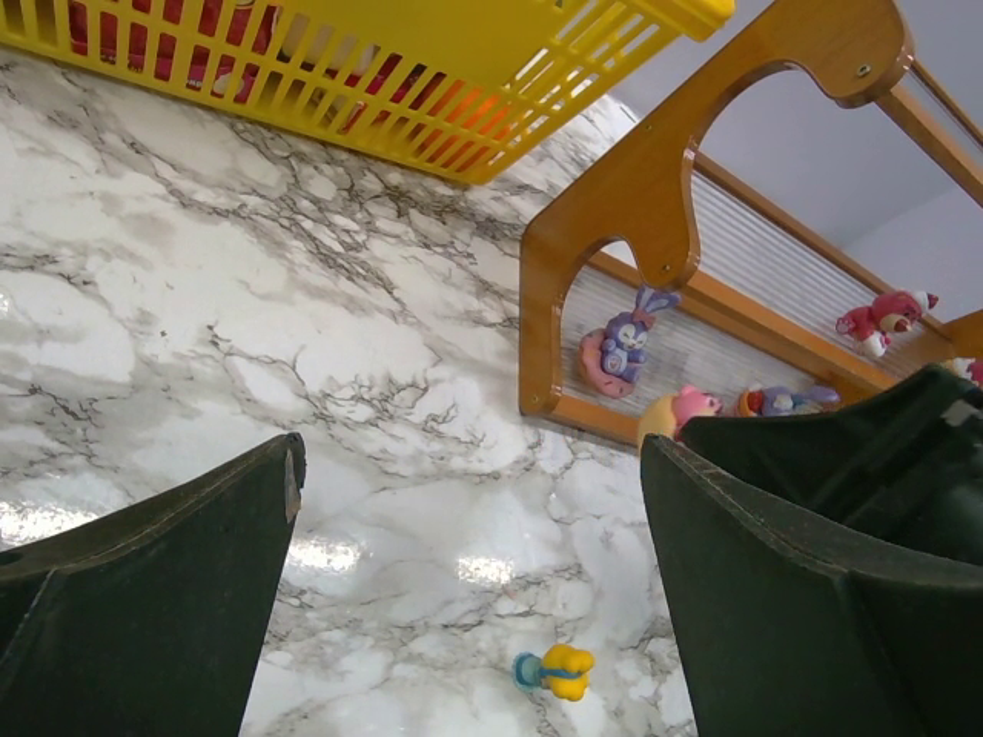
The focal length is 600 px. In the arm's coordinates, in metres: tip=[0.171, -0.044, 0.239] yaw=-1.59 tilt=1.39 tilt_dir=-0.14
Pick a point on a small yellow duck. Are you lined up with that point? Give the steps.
Small yellow duck: pixel (561, 668)
Going straight down, the gripper lands at: (237, 577)
Error right in the image ≈ 0.183 m
Error up in the image ≈ -0.041 m
Image right, in the arm's axes = (cos(yaw), sin(yaw)) = (cos(-1.59), sin(-1.59)) = (-0.019, -1.000)
Image up, in the arm's axes = (-sin(yaw), cos(yaw)) = (1.000, -0.019)
Move = error right × image right + error up × image up = 0.183 × (-0.019, -1.000) + (-0.041) × (1.000, -0.019) = (-0.044, -0.182) m
Goal = tip + move = (0.171, -0.044) + (-0.044, -0.182) = (0.127, -0.226) m
Length of the move = √((-0.044)² + (-0.182)²) = 0.187 m
Lined up (within 0.02 m)? 0.187 ≥ 0.02, so no
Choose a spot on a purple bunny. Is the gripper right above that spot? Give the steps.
Purple bunny: pixel (625, 333)
Going straight down, the gripper lands at: (237, 577)
Error right in the image ≈ 0.247 m
Error up in the image ≈ 0.203 m
Image right, in the arm's axes = (cos(yaw), sin(yaw)) = (cos(-1.59), sin(-1.59)) = (-0.019, -1.000)
Image up, in the arm's axes = (-sin(yaw), cos(yaw)) = (1.000, -0.019)
Move = error right × image right + error up × image up = 0.247 × (-0.019, -1.000) + 0.203 × (1.000, -0.019) = (0.198, -0.251) m
Goal = tip + move = (0.171, -0.044) + (0.198, -0.251) = (0.369, -0.295) m
Length of the move = √(0.198² + (-0.251)²) = 0.320 m
Lined up (within 0.02 m)? 0.320 ≥ 0.02, so no
